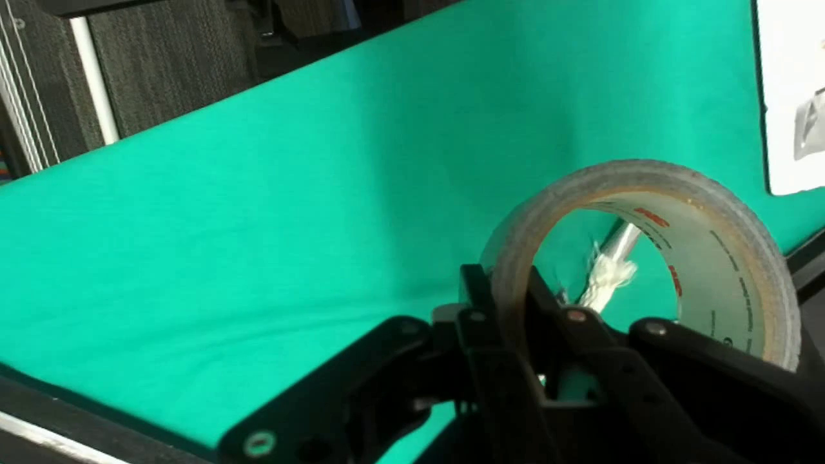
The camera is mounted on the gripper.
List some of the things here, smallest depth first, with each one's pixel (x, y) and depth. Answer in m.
- frayed white rope: [608, 274], 0.376 m
- white pole: [80, 28], 1.149 m

